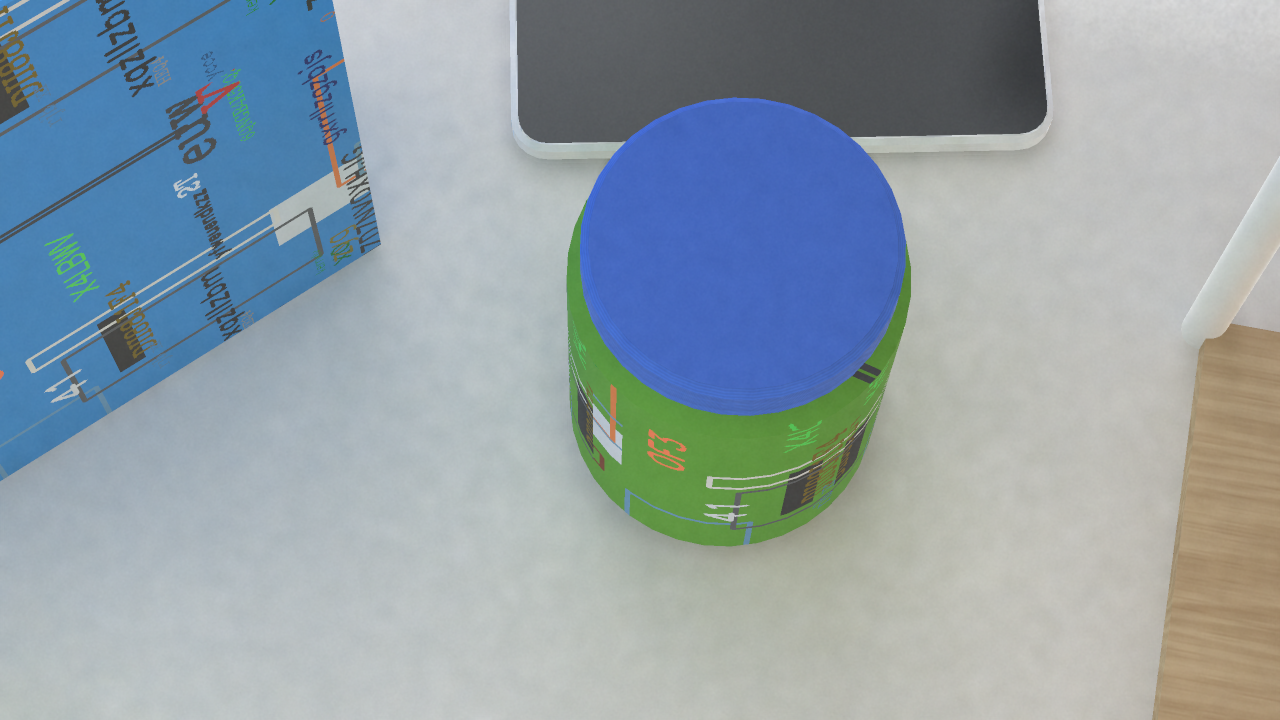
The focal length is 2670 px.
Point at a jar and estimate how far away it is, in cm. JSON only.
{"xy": [733, 319], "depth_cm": 60.3}
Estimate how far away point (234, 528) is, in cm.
70.6
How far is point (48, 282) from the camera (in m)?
0.63
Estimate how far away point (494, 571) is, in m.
0.70
